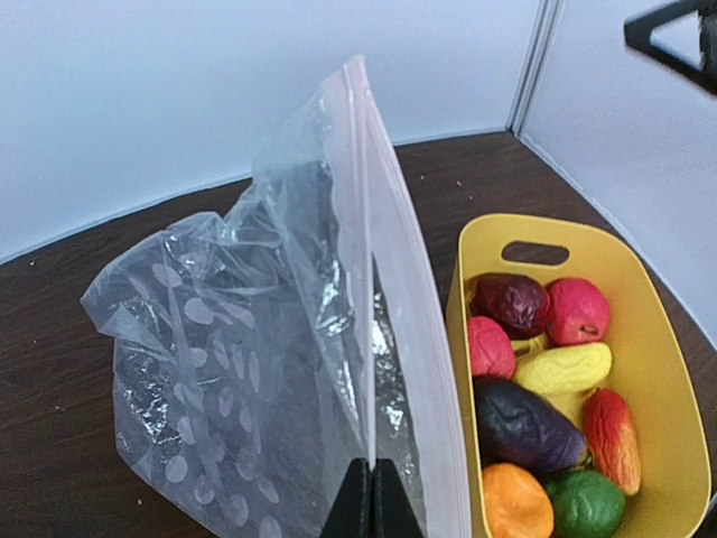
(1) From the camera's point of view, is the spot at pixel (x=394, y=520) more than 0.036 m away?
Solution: Yes.
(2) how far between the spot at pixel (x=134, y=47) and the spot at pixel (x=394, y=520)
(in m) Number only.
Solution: 0.544
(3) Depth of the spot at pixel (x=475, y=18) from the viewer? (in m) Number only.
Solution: 0.519
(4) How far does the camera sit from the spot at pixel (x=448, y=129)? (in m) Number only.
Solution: 0.683
